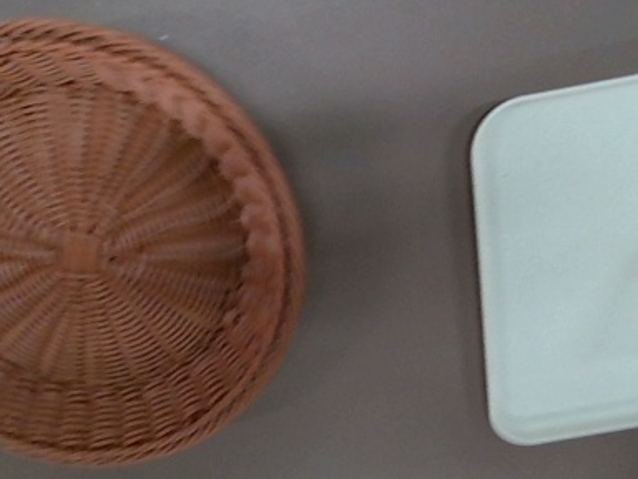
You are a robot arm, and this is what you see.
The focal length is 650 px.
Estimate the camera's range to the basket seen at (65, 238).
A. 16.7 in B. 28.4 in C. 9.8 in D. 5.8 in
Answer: A. 16.7 in
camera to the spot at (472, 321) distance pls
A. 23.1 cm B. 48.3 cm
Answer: B. 48.3 cm
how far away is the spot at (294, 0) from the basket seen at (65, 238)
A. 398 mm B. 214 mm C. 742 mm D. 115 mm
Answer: B. 214 mm
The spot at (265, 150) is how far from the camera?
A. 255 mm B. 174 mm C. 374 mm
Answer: C. 374 mm
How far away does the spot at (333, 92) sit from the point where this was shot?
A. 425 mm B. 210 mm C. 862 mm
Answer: A. 425 mm
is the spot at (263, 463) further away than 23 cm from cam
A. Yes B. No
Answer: A. Yes
